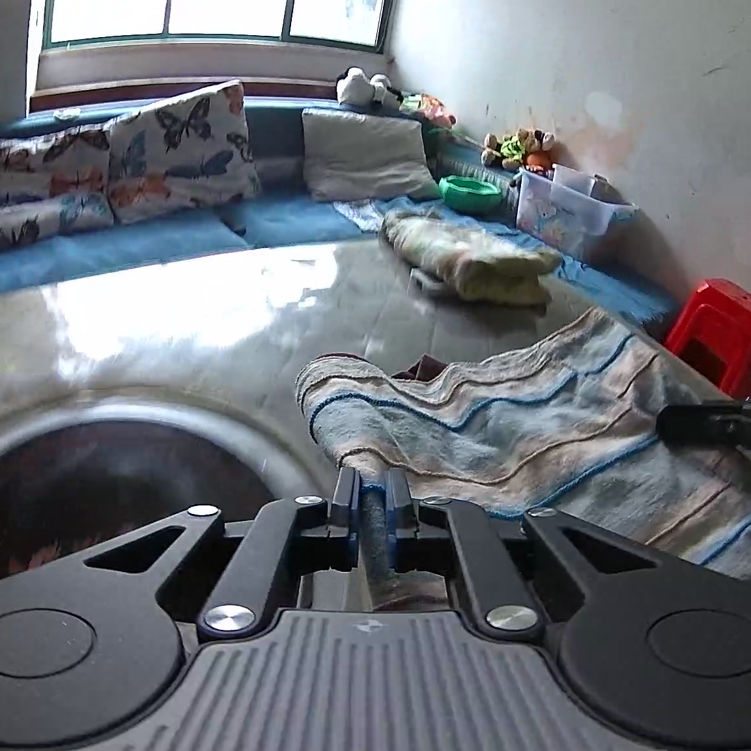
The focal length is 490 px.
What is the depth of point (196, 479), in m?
0.271
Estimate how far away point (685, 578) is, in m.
0.062
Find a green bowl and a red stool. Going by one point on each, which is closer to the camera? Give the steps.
Green bowl: at (469, 193), depth ~ 180.5 cm
Red stool: at (723, 341), depth ~ 115.4 cm
Depths: 115.4 < 180.5
Closer: red stool
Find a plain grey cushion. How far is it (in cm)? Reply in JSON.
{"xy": [362, 155], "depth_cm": 191.5}
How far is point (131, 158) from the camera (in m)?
1.452
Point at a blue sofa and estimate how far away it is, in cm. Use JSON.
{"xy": [212, 230], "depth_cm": 143.3}
